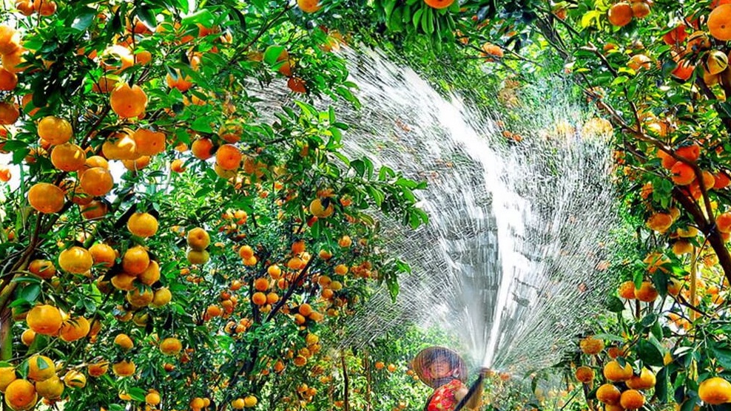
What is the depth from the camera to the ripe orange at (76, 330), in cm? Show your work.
Edges: (60, 329), (90, 329)
Real span parallel to the image plane ~ 6.8 cm
Span in the image = 90 - 60 = 30 px
Focal length ~ 710 px
Depth = focal length * real span / span in the image = 710 * 6.8 / 30 = 160.9 cm
